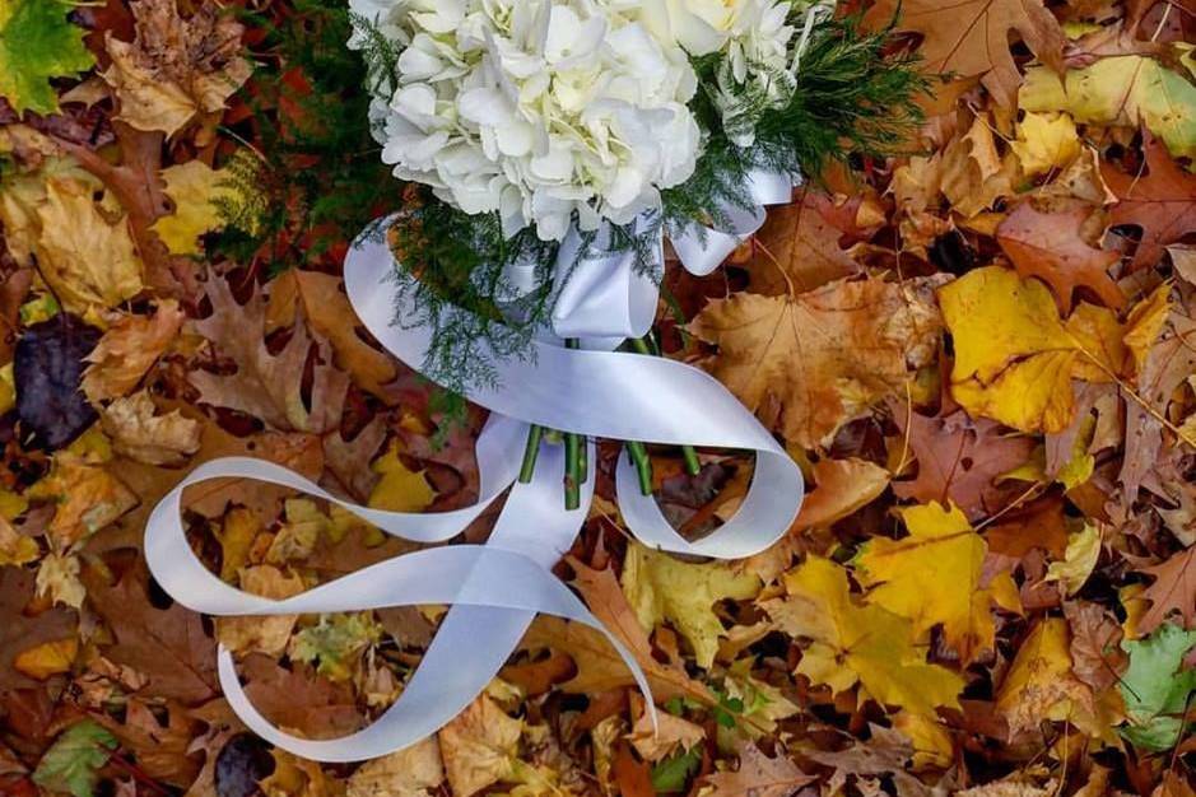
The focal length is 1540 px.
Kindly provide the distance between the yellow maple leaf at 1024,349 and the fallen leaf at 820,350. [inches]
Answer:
5.3 in
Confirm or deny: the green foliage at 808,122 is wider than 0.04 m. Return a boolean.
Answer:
True
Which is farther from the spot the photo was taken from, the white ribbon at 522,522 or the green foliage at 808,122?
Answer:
The white ribbon
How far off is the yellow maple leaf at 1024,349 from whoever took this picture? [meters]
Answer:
1.007 m
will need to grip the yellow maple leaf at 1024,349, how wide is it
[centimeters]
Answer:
12.3 cm
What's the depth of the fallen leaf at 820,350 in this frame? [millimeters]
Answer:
999 mm
